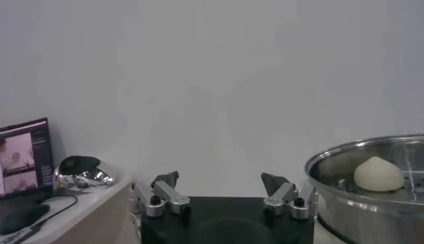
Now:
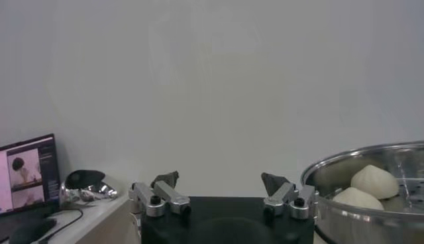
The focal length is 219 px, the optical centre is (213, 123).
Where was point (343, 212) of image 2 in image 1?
[349, 202]
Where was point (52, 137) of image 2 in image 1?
[46, 121]
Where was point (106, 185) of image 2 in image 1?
[101, 172]
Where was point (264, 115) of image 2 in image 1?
[266, 104]
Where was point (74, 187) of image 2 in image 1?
[68, 174]
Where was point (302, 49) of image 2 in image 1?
[308, 37]
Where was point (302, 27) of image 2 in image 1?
[309, 14]
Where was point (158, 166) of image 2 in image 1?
[155, 154]
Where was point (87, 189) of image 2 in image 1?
[81, 175]
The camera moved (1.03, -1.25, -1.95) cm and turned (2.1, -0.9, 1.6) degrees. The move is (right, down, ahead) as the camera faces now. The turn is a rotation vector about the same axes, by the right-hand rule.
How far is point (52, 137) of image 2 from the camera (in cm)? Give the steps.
In image 1: (46, 121)
Lens distortion: small
With the camera's turn undone = (46, 121) rotated by (-2.1, 0.9, -1.6) degrees = (51, 134)
Disparity in y = 134 - 137 = -3 px, too small to triangulate
Estimated depth ~ 75.6 cm
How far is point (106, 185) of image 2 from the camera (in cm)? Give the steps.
In image 1: (101, 172)
Lens distortion: small
With the camera's turn undone = (101, 172) rotated by (-2.1, 0.9, -1.6) degrees = (106, 183)
Disparity in y = 183 - 185 = -2 px, too small to triangulate
Estimated depth ~ 68.8 cm
